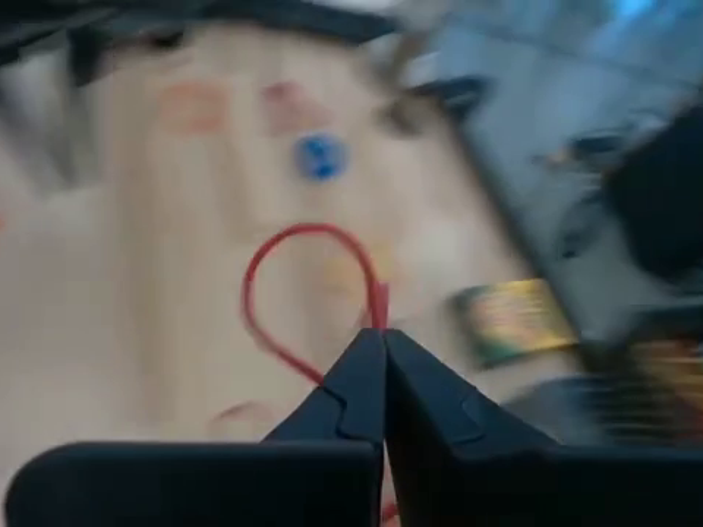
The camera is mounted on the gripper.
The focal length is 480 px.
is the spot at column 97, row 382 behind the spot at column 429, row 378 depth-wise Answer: yes
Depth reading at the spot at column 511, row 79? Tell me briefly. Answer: About 2883 millimeters.
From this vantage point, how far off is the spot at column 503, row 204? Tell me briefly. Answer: Estimated at 563 millimeters.
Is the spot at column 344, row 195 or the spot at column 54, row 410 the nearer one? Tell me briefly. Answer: The spot at column 54, row 410 is nearer the lens.
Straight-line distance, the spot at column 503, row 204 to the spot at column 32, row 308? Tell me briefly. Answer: About 478 millimeters apart.
